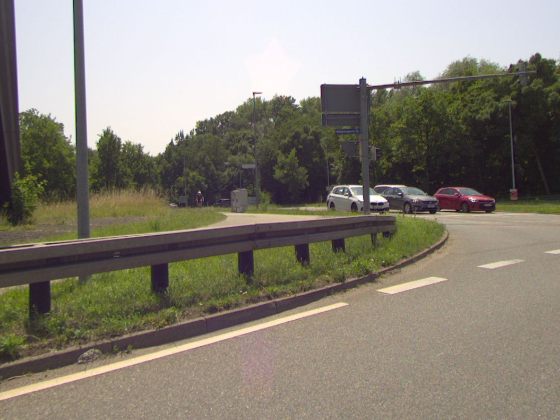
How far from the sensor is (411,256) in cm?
906

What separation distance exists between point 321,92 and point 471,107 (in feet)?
115

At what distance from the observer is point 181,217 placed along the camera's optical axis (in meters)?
17.3

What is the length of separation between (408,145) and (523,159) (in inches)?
421

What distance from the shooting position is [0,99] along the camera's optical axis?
1626 centimetres

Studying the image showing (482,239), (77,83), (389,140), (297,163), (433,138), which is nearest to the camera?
(77,83)

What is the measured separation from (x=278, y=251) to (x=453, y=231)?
813 centimetres

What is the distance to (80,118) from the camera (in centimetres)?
622

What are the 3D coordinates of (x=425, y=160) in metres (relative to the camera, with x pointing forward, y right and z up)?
(53.77, 14.28, 4.84)

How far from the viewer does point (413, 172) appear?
211 feet

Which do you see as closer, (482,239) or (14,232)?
(482,239)

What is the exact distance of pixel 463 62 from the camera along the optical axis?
70.1 meters

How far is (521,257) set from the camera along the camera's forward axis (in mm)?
9899

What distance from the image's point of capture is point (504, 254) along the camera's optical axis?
34.2ft

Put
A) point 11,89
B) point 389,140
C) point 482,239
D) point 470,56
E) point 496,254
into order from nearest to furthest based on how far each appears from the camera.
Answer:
point 496,254 → point 482,239 → point 11,89 → point 389,140 → point 470,56

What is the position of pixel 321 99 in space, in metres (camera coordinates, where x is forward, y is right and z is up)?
(21.54, 1.66, 4.35)

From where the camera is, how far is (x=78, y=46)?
6137 millimetres

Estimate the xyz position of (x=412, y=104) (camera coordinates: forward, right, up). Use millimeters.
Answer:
(50532, 12317, 9632)

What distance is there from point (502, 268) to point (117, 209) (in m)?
16.1

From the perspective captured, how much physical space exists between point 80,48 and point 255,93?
3175 cm

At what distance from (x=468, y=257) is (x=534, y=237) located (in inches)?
193

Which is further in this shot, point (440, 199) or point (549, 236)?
point (440, 199)

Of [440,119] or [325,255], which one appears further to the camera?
[440,119]
